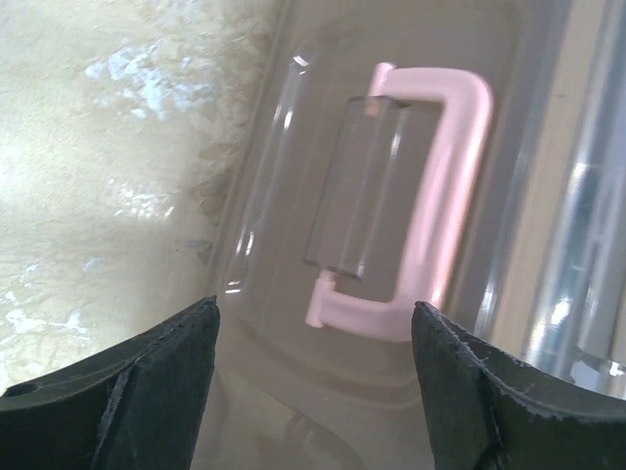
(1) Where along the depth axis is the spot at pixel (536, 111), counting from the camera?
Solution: 153 millimetres.
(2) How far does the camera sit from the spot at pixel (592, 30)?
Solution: Maybe 151 millimetres.
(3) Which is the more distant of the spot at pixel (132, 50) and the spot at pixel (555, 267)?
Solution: The spot at pixel (132, 50), it's more distant.
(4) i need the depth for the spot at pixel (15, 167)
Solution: Approximately 245 millimetres.
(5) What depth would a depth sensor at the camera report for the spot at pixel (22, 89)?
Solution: Approximately 243 millimetres.
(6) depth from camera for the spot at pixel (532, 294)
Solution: The camera is 148 millimetres from the spot at pixel (532, 294).
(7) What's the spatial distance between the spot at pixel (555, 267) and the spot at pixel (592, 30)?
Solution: 90 millimetres or so.
